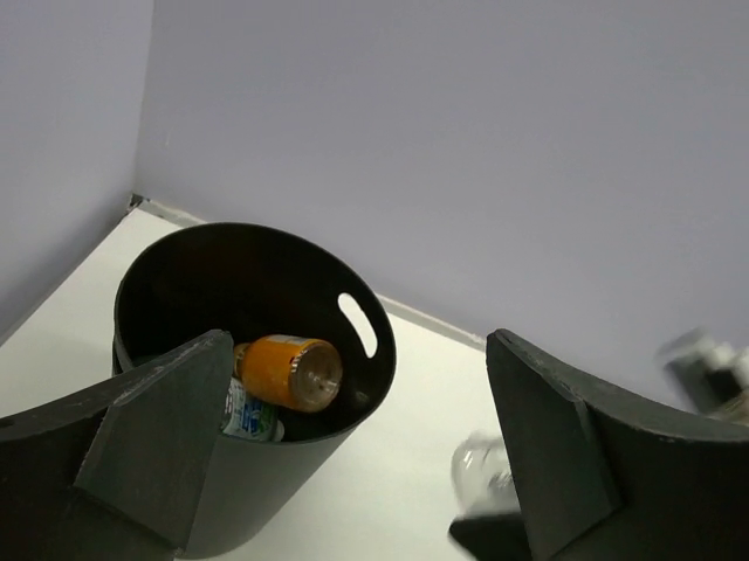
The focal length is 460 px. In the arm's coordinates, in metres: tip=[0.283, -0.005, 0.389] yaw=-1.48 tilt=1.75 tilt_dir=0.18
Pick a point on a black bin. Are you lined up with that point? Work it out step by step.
Black bin: at (251, 281)
Where the gripper would land if lowered straight down: below the picture
Gap right in the picture ≈ -0.034 m
Gap up in the picture ≈ 0.213 m
Picture right, in the arm's axes = (cos(yaw), sin(yaw)) = (cos(-1.48), sin(-1.48)) = (0.091, -0.996)
Picture up, in the arm's axes = (-sin(yaw), cos(yaw)) = (0.996, 0.091)
Move = gap right · picture right + gap up · picture up = -0.034 · (0.091, -0.996) + 0.213 · (0.996, 0.091) = (0.209, 0.053) m
New position = tip + move = (0.283, -0.005) + (0.209, 0.053) = (0.492, 0.048) m
Distance to move = √(0.209² + 0.053²) = 0.216 m
Lined up (within 0.02 m)? 0.216 ≥ 0.02, so no
